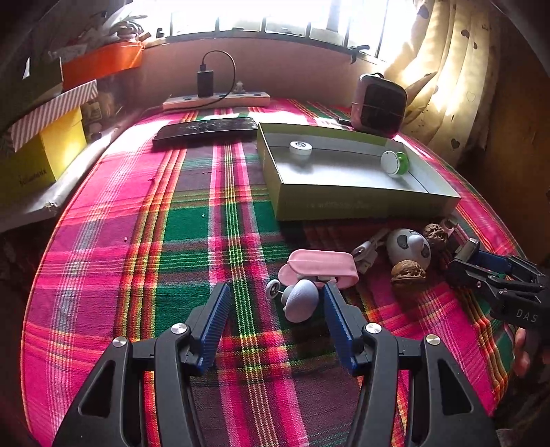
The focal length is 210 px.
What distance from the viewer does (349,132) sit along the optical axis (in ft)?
0.868

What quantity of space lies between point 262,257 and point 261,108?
0.413 m

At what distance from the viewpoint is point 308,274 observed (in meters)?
0.116

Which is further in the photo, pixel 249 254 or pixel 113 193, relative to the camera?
pixel 113 193

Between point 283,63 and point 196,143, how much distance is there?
0.469m

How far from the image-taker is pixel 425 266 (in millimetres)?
141

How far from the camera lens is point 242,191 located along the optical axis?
19.7 cm

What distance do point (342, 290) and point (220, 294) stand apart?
81 mm

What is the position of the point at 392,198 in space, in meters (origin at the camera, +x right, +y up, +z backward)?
(0.106, 0.032, -0.170)

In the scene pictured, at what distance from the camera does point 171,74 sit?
1.436ft

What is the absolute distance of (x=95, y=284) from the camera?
11.2cm

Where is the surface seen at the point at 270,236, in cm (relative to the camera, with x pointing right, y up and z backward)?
(-0.3, -0.3, -16.3)

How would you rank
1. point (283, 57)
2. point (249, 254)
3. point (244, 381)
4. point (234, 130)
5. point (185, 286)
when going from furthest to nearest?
1. point (283, 57)
2. point (234, 130)
3. point (249, 254)
4. point (185, 286)
5. point (244, 381)

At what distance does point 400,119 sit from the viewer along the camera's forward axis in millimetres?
343

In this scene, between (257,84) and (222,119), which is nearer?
(222,119)

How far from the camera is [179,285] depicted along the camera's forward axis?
126 millimetres

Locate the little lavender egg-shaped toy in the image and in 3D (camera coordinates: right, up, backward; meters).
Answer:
[302,300], at (0.014, -0.035, -0.106)
